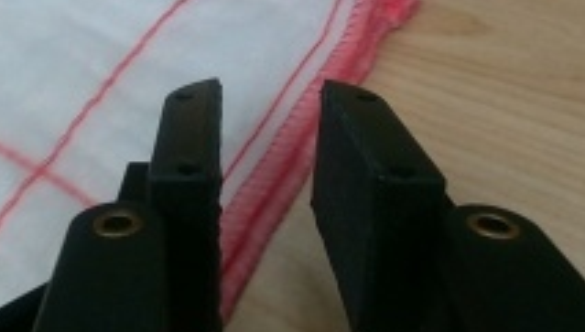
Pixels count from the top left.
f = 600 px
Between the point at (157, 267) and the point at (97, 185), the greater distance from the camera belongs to the point at (97, 185).
